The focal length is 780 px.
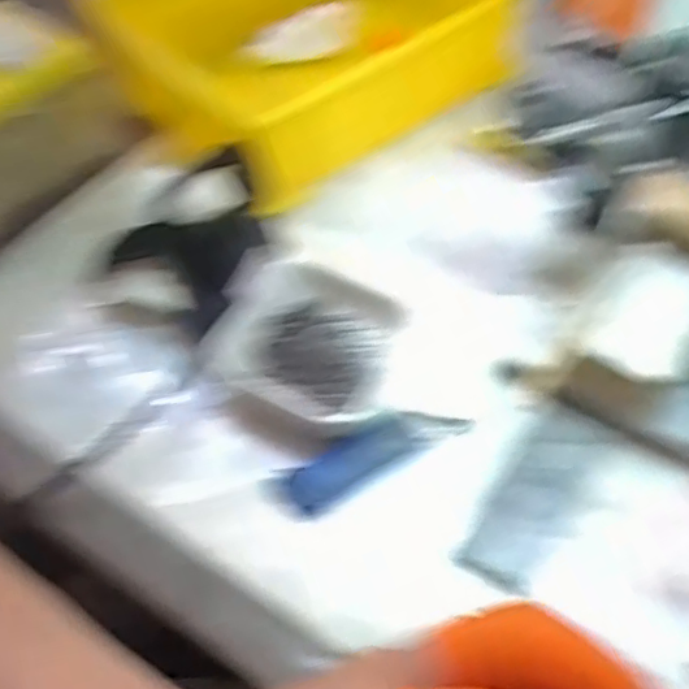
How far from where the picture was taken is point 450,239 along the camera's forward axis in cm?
45.0

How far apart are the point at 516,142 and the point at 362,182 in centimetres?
17.7

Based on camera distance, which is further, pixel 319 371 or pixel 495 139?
pixel 319 371

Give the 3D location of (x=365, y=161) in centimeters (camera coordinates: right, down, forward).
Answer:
(1.4, -12.0, 51.0)

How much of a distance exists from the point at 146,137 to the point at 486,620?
459 mm

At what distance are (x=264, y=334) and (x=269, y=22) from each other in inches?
13.06

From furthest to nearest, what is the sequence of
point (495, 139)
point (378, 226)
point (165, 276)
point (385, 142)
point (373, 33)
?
1. point (373, 33)
2. point (385, 142)
3. point (378, 226)
4. point (165, 276)
5. point (495, 139)

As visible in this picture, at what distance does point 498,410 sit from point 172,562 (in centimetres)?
16.6

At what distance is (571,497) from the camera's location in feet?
1.190

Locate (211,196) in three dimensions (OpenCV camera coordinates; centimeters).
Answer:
(-6.8, -7.5, 39.7)

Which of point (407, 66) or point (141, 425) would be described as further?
point (407, 66)

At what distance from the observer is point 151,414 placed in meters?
0.378

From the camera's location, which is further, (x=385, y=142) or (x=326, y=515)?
(x=385, y=142)

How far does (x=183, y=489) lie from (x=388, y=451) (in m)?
0.098

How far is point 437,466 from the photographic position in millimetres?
372

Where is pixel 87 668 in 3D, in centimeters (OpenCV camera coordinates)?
(-7.3, 9.2, 22.4)

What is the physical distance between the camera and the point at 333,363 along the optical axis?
399 mm

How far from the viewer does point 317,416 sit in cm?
36.1

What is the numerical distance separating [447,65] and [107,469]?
325mm

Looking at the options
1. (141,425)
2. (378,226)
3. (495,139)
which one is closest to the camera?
(495,139)

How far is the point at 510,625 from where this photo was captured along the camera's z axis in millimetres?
158

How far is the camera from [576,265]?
0.391 m

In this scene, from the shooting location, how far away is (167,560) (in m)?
0.345
